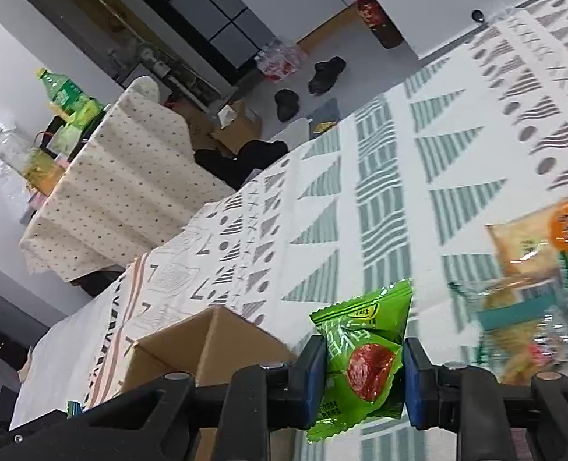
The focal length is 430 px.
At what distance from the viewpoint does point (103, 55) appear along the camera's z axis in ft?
9.352

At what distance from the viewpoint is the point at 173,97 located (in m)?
2.180

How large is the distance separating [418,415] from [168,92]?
3206 millimetres

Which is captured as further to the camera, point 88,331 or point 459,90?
point 88,331

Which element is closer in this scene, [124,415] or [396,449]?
[124,415]

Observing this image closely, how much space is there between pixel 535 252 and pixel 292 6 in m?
2.640

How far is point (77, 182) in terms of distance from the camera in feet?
3.013

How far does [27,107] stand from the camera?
1.680 metres

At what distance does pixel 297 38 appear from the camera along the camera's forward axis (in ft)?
8.558

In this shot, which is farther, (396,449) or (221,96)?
(221,96)

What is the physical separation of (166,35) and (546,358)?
3.518 meters

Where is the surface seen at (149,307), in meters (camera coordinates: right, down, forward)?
(-0.249, 0.137, 0.759)

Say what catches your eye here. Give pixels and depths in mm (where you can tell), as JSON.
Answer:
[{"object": "green snack packet", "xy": [362, 360], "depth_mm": 125}, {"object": "box", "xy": [202, 348]}, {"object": "teal-banded pack", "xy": [522, 325], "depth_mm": 206}]

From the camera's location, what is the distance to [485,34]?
468mm

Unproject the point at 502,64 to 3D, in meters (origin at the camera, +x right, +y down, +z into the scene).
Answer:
(0.233, -0.187, 0.410)

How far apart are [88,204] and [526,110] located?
90.6cm

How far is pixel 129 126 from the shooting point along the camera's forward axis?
976 mm

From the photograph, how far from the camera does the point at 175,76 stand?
3.163m
